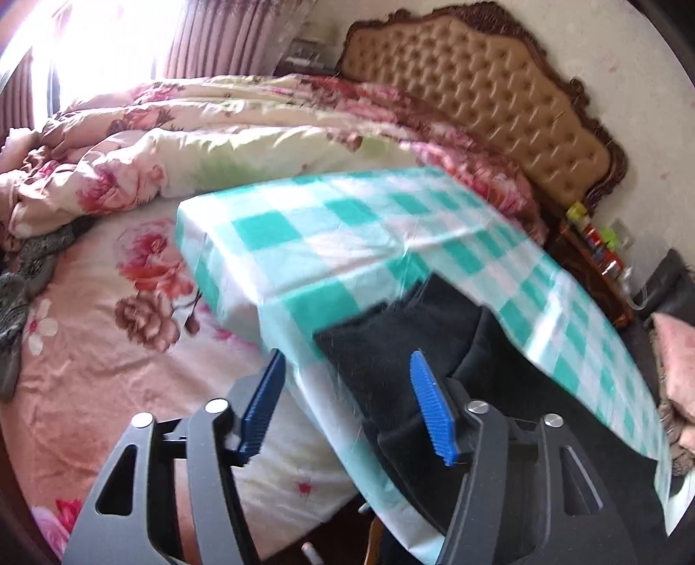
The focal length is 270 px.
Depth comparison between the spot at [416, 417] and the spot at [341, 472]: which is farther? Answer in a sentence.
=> It's the spot at [341, 472].
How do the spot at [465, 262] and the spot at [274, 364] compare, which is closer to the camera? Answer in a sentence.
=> The closer one is the spot at [274, 364].
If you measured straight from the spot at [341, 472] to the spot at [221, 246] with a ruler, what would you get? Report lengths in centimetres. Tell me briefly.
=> ~27.6 centimetres
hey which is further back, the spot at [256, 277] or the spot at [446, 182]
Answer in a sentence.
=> The spot at [446, 182] is farther.
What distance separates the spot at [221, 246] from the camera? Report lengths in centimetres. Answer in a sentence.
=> I'd say 22.4 centimetres.
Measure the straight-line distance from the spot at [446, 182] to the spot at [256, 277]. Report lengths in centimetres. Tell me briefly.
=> Best guess: 48.0 centimetres.
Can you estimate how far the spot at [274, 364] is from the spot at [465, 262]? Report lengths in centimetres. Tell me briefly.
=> 30.5 centimetres
